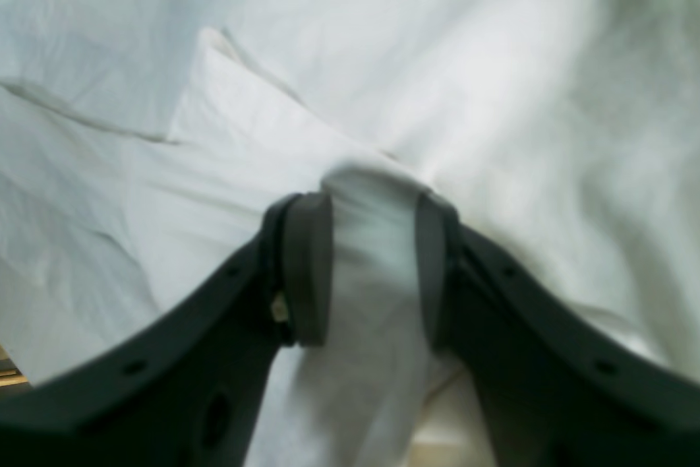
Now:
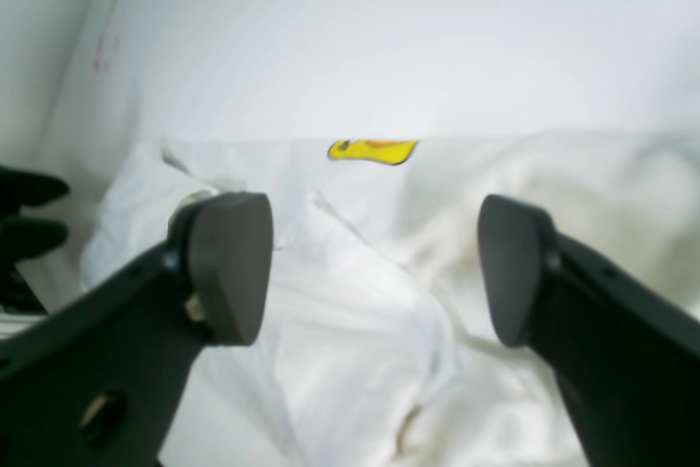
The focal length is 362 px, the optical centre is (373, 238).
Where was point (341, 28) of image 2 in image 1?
out of view
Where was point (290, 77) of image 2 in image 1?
out of view
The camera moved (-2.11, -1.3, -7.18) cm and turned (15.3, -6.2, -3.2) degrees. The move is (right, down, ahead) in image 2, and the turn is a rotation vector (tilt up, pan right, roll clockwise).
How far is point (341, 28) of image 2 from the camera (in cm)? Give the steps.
Same point in image 1: out of view, so can't triangulate
Estimated depth ≈ 26.8 cm
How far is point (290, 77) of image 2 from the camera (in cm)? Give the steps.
Same point in image 1: out of view, so can't triangulate
Estimated depth ≈ 29.0 cm
